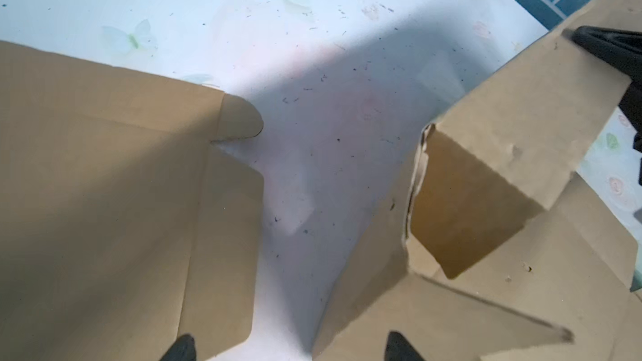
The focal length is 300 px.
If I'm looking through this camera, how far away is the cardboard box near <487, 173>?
about 11.9 centimetres
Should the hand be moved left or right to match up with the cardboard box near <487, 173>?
right
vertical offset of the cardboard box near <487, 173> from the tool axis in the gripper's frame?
up: 3.4 centimetres
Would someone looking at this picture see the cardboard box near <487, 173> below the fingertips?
no
